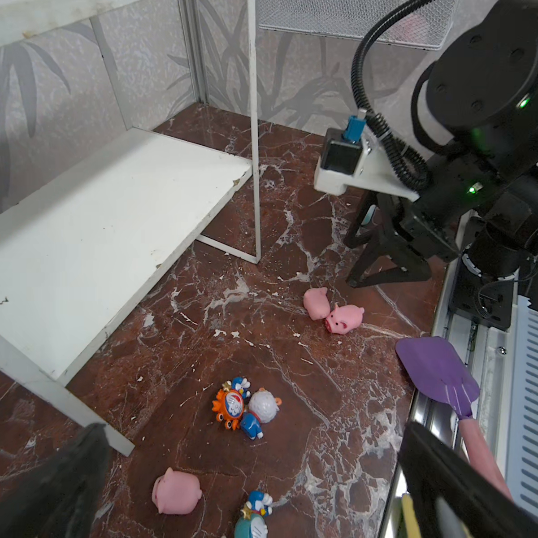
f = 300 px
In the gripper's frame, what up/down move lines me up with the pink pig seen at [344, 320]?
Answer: down by 14.0 centimetres
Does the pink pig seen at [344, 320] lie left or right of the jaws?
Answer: right
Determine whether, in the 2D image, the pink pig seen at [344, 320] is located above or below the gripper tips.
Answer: above
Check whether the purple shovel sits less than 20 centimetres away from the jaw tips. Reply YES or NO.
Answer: NO
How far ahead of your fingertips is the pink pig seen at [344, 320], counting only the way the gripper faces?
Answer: 25.2 centimetres
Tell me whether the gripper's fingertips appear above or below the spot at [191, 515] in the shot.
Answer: above
